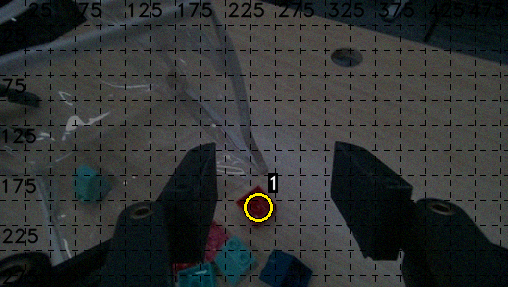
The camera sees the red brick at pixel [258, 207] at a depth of 28cm.
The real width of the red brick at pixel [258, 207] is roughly 3cm.
